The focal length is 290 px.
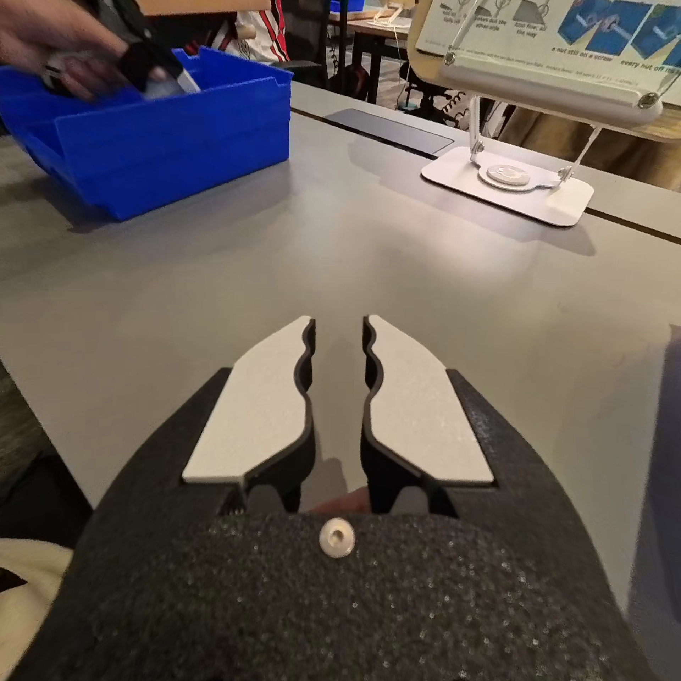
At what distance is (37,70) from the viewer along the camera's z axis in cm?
27.8

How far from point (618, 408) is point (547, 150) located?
156.9 centimetres

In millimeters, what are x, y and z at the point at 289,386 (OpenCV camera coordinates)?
(-15, 14, 86)

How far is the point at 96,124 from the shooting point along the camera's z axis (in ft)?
0.854

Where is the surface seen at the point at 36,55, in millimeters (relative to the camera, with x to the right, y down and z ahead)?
(-285, -268, 268)

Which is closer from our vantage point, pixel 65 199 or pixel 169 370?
pixel 169 370

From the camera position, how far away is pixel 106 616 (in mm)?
41

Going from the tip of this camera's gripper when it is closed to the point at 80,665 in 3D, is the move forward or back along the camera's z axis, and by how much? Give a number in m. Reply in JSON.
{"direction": "back", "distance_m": 0.107}

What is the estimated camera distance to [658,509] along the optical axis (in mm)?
174

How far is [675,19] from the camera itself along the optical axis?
0.792 ft

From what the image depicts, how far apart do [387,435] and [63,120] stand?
14.52 inches

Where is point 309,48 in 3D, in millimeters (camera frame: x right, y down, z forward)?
(-132, -1232, 1203)

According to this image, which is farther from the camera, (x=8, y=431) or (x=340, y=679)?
(x=8, y=431)

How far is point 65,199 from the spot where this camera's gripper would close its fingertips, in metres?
0.432

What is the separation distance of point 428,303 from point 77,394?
0.289m

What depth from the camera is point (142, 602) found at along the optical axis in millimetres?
42

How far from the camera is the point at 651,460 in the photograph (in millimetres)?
191

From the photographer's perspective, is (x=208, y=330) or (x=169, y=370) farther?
(x=208, y=330)

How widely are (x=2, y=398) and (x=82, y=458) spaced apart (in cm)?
123.5

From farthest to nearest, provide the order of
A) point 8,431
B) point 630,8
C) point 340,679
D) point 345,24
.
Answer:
point 345,24
point 8,431
point 630,8
point 340,679

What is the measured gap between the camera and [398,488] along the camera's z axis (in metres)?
0.070

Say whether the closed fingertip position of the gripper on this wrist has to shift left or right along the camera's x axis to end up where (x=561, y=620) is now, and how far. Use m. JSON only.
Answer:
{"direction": "right", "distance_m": 0.032}

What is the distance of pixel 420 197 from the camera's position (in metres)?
0.400

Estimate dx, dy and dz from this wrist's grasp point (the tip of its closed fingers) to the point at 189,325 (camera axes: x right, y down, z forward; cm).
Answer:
(-12.9, -0.3, 10.1)

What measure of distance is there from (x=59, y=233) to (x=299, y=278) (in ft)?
0.897

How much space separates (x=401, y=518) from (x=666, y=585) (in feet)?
0.703

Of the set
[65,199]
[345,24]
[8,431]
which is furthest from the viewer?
[345,24]
